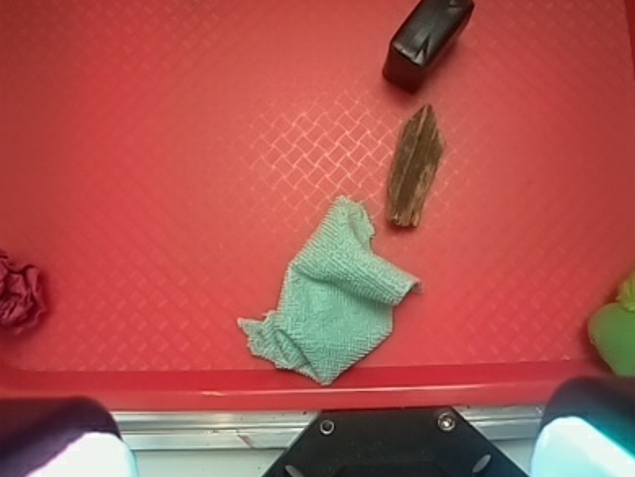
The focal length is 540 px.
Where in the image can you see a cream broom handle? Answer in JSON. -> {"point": null}
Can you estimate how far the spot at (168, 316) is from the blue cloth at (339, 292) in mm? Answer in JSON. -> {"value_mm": 93}
